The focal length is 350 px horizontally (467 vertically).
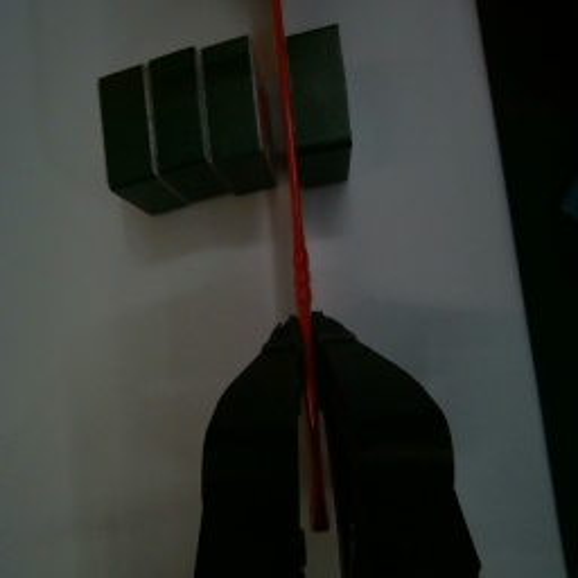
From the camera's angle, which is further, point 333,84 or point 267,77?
point 267,77

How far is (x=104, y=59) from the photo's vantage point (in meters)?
0.186

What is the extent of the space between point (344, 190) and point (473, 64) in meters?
0.075

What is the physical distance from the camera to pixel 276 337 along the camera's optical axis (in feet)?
0.374

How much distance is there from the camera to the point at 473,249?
0.163 meters

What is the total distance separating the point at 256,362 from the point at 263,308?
0.228ft

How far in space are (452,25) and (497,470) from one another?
157 mm

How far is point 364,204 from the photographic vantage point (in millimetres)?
169

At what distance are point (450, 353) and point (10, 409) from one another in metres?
0.223

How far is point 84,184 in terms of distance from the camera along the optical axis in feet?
0.604

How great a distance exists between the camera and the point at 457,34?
0.167 metres

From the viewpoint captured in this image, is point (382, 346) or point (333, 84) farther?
point (382, 346)

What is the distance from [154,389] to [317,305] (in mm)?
86

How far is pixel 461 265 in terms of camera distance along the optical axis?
0.537 feet

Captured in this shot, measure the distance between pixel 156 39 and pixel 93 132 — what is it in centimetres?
4.9

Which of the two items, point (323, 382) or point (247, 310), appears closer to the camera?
point (323, 382)

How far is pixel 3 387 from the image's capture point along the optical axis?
0.604 ft

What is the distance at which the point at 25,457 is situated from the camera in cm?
18.1

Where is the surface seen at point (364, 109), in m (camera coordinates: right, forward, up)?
(0.036, 0.171, 0.066)

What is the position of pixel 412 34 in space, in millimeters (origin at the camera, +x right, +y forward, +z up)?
(59, 171, 93)

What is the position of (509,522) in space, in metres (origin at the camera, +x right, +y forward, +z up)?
(0.097, 0.155, -0.077)
